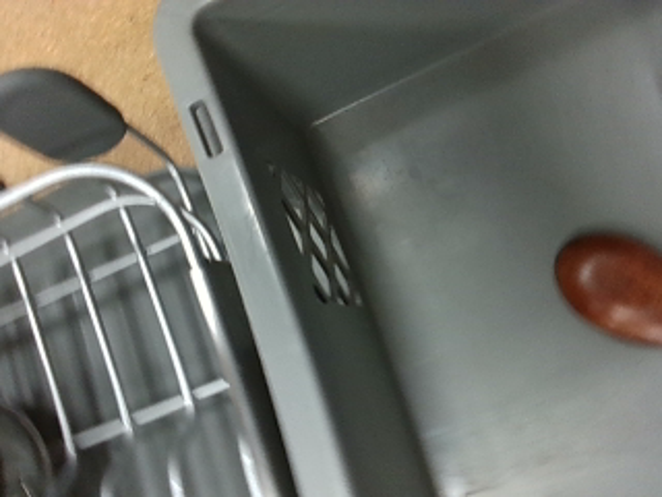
> what depth is the surface at (269, 90) at
28 cm
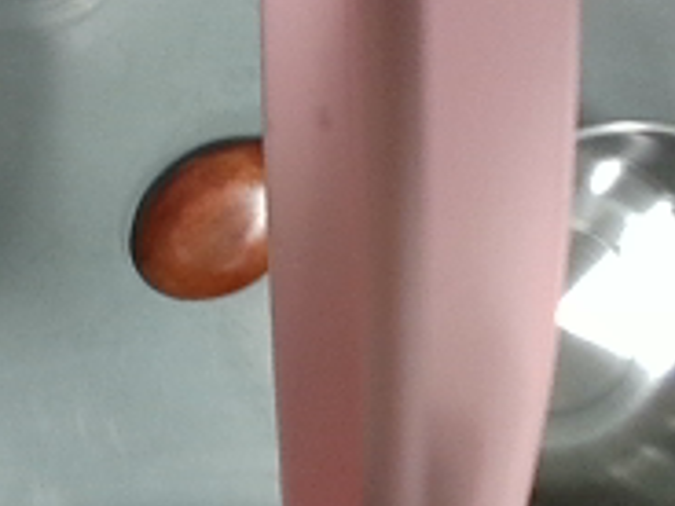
> what depth is the surface at (192, 313) at
34 cm
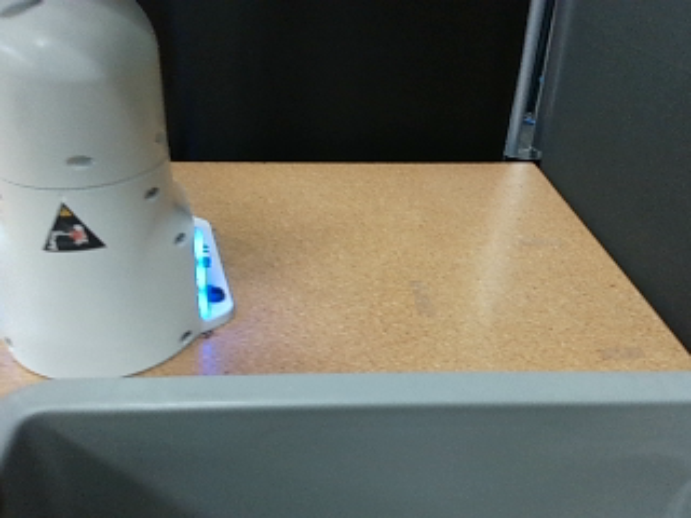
> what depth is the surface at (9, 288) at
44 cm
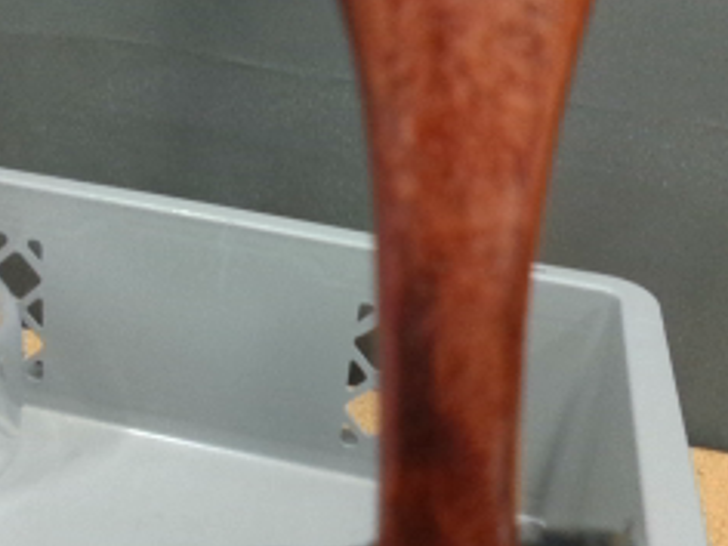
> what depth is the surface at (319, 149) at
55 cm
